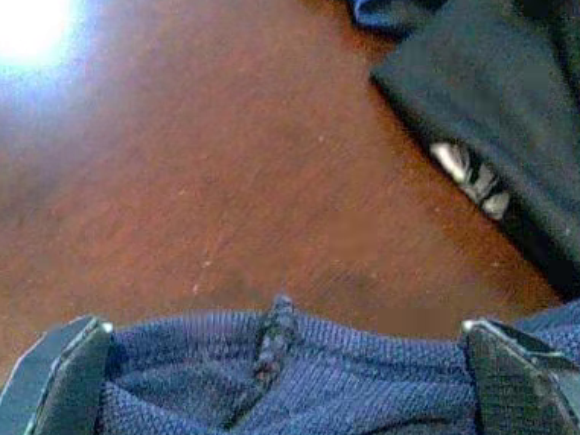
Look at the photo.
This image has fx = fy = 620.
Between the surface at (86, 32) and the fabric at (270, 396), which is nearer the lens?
fabric at (270, 396)

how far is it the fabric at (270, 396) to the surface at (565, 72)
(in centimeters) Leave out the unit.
12.2

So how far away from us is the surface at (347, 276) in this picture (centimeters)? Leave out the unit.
15.8

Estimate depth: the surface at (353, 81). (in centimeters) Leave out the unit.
19.0

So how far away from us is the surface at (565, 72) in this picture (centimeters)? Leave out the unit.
17.3

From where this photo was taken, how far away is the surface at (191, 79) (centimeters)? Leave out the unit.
17.8

